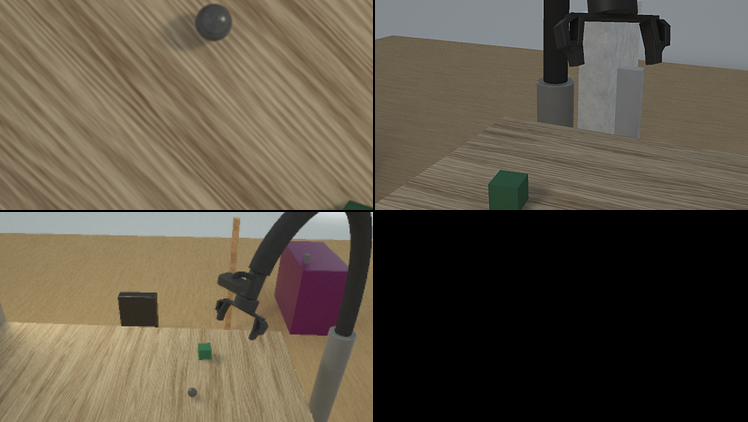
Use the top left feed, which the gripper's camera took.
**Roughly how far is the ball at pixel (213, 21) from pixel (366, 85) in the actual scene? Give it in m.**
0.126 metres

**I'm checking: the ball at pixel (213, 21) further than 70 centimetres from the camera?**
No

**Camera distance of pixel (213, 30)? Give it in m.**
0.302 metres

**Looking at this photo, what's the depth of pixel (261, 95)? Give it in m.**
0.326 metres

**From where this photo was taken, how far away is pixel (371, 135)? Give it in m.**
0.330 metres

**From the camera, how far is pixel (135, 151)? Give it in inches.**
12.4 inches

